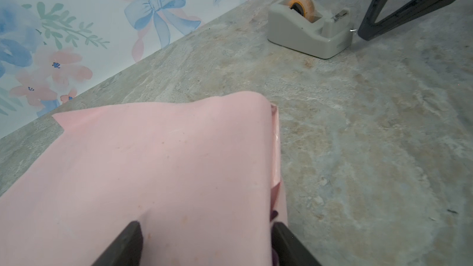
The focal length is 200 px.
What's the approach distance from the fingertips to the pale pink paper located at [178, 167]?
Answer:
3.1 centimetres
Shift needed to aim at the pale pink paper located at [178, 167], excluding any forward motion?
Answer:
1.6 centimetres left, 1.2 centimetres up
